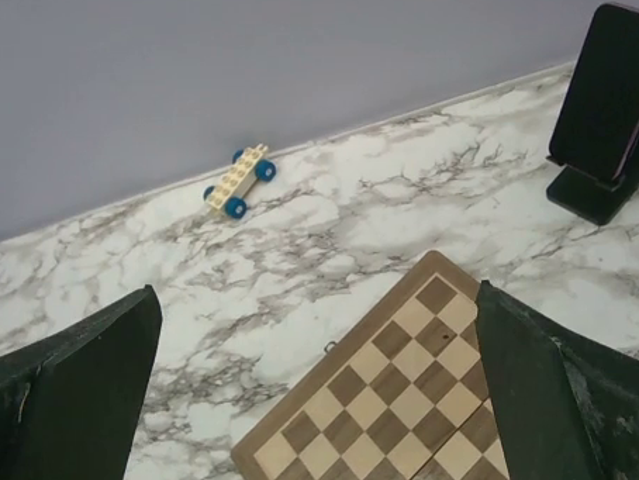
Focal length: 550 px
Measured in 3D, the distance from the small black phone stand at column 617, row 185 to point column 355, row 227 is 281 millimetres.
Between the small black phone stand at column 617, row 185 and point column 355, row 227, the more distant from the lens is point column 355, row 227.
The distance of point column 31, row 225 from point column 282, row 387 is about 565 millimetres.
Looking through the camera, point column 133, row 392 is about 131 millimetres away.
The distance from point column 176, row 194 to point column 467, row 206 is 425 millimetres.
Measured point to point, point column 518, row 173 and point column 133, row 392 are 547 millimetres apart.
